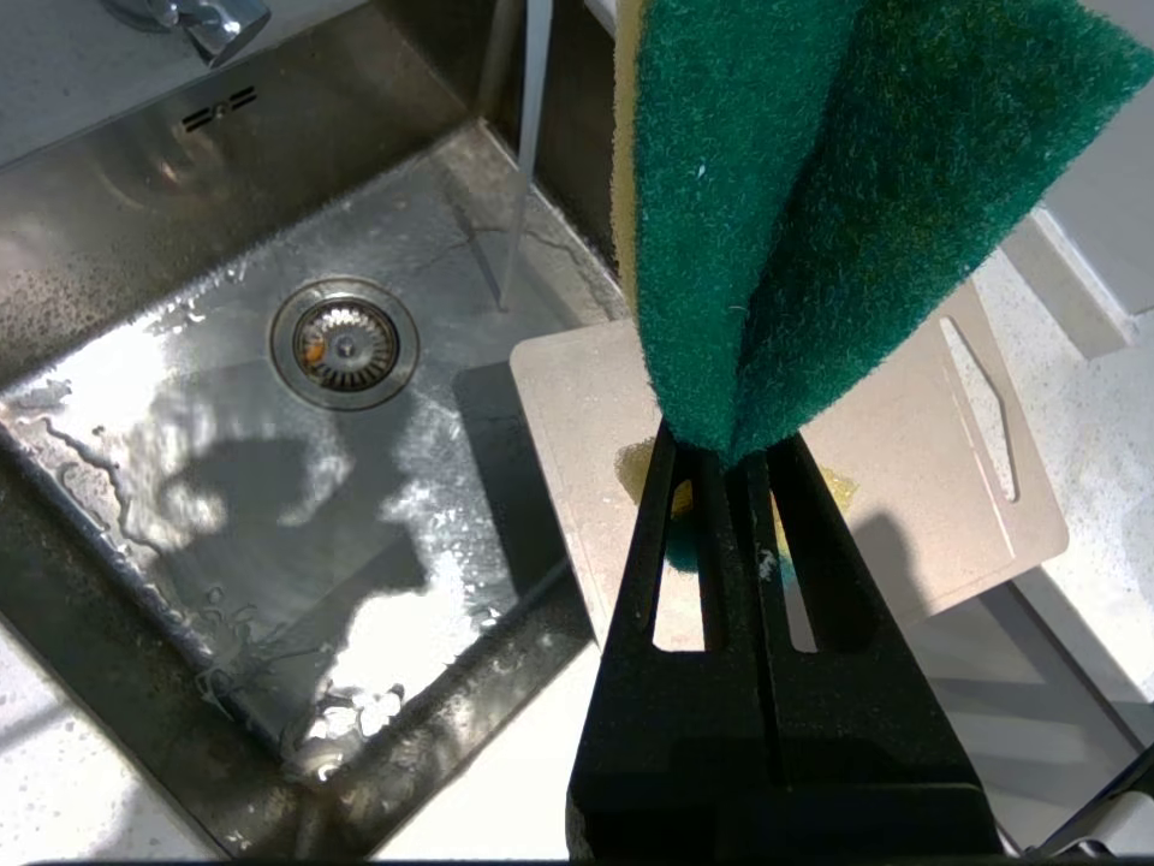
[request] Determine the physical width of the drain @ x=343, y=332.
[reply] 11 cm
